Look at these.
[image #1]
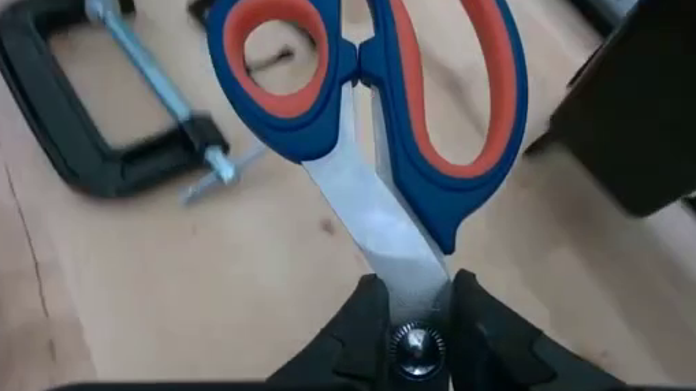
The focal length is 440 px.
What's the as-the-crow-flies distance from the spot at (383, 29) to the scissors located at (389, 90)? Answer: about 1.4 cm
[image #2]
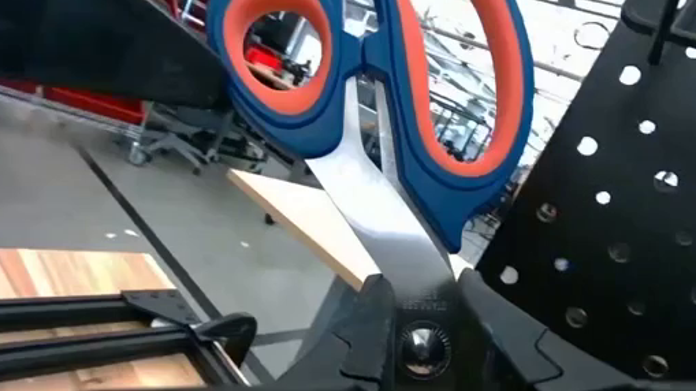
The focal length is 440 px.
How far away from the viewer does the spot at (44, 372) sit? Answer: about 34.8 cm
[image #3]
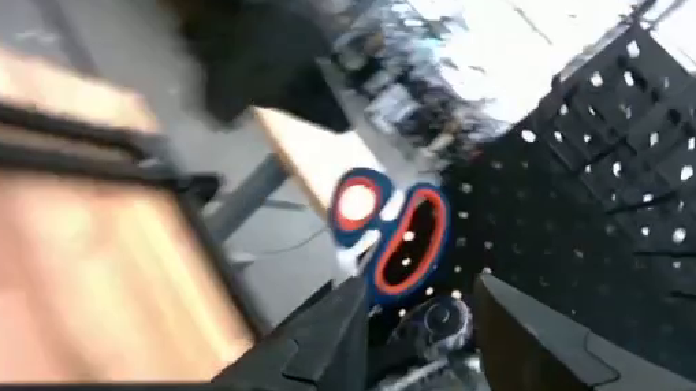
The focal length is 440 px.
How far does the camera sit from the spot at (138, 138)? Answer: about 54.7 cm
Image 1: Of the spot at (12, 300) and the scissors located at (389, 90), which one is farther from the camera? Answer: the spot at (12, 300)
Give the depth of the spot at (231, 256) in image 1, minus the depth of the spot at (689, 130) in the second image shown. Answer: 10.7 cm
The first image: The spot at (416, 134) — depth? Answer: about 9.7 cm
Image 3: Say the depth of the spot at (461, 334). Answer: about 26.4 cm
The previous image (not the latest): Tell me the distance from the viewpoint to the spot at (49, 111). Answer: about 334.1 cm
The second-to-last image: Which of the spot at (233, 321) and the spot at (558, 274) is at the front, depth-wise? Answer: the spot at (558, 274)
